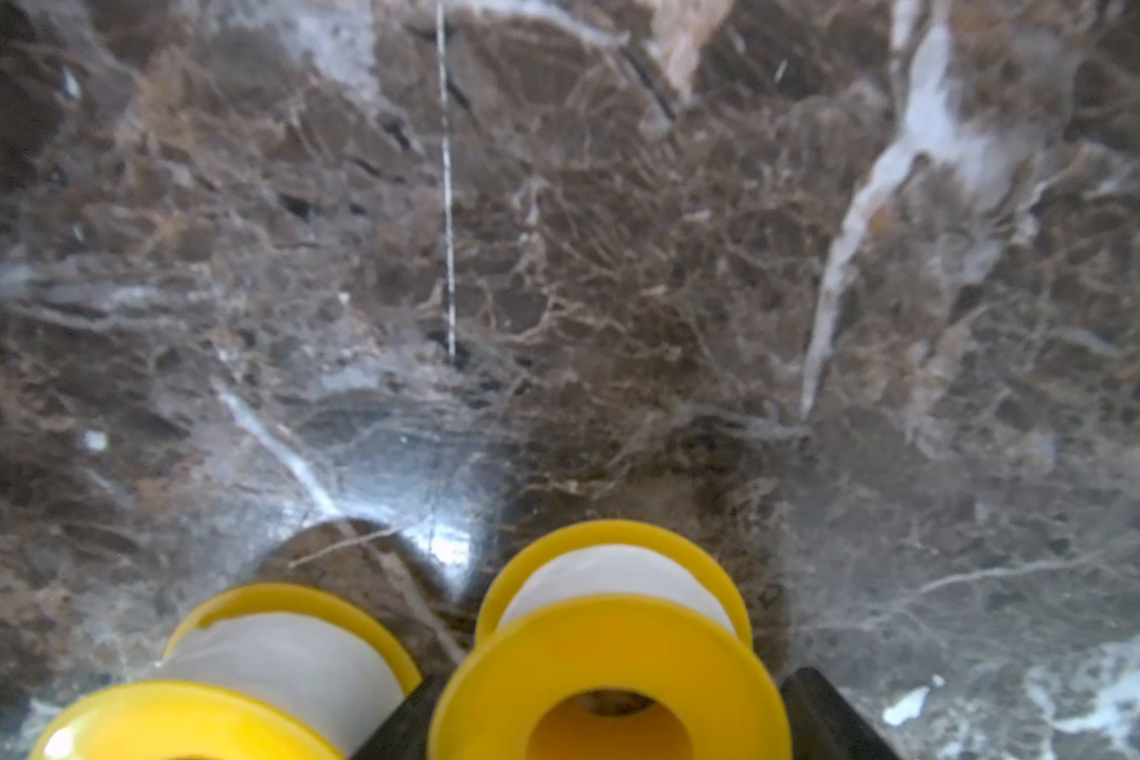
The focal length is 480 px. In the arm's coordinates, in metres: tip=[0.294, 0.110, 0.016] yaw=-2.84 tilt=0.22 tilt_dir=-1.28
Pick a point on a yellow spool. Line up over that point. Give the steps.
Yellow spool: pixel (502, 742)
Going straight down, the gripper lands at: (623, 668)
Offset right in the picture ≈ -0.017 m
Offset up in the picture ≈ 0.015 m (measured in the arm's xy plane; from this camera angle, the point appears below the landing spot)
Picture right, in the arm's axes = (cos(yaw), sin(yaw)) = (cos(-2.84), sin(-2.84)) = (-0.955, -0.297)
Picture up, in the arm's axes = (-sin(yaw), cos(yaw)) = (0.297, -0.955)
Move = offset right × picture right + offset up × picture up = -0.017 × (-0.955, -0.297) + 0.015 × (0.297, -0.955) = (0.021, -0.009) m
Target = tip + move = (0.294, 0.110) + (0.021, -0.009) = (0.315, 0.101) m
Distance to move = √(0.021² + (-0.009)²) = 0.023 m
Lined up to begin with (within 0.02 m)? 0.023 ≥ 0.02, so no
